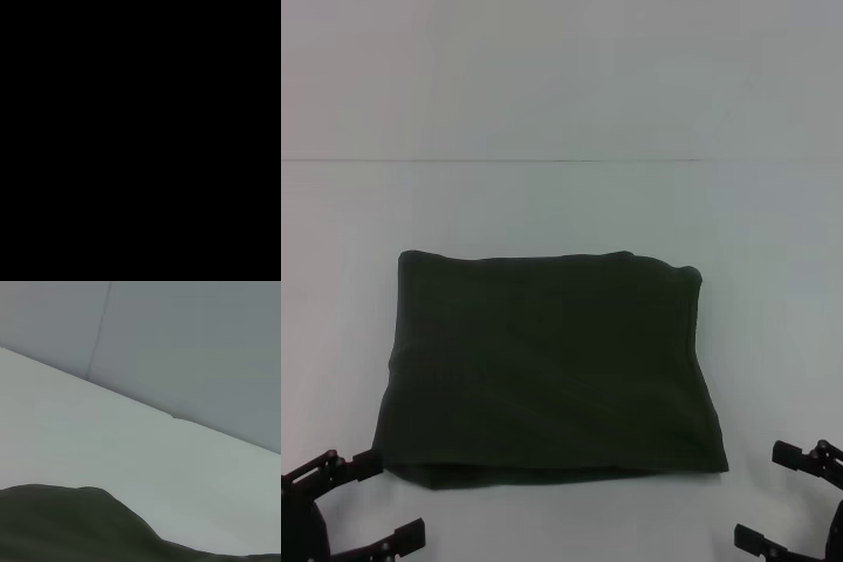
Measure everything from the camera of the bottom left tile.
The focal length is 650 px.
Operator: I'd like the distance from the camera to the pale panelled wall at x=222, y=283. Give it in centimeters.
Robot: The pale panelled wall at x=222, y=283 sits about 95.3 cm away.
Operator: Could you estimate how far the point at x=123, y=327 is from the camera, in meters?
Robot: 1.049 m from the camera.
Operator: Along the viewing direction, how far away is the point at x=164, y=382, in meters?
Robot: The depth is 1.018 m.
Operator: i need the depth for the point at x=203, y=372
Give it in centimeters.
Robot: Depth: 98.1 cm.
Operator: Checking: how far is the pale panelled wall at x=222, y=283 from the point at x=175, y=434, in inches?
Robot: It's about 9.6 in.
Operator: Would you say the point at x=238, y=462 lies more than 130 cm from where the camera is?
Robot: No.
